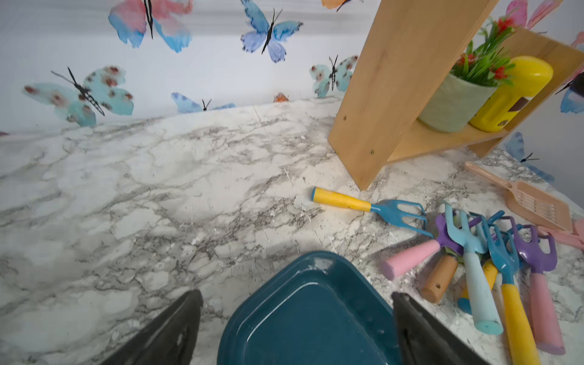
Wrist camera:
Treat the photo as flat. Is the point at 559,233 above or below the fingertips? above
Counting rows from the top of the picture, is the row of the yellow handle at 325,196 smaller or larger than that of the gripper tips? smaller
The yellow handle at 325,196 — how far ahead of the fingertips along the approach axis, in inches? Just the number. 9.5
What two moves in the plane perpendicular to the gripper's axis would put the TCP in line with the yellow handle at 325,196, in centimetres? 5.3 to the right, then 8.5 down
